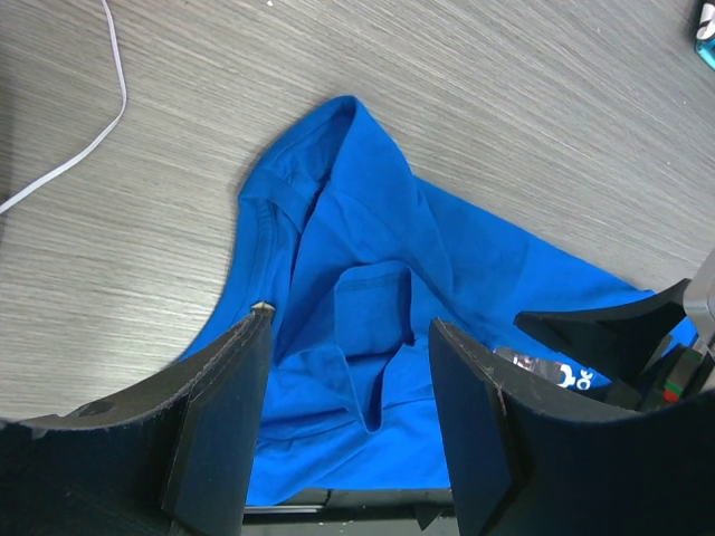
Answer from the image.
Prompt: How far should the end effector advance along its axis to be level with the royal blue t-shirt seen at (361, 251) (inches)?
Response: Still 5.1 inches.

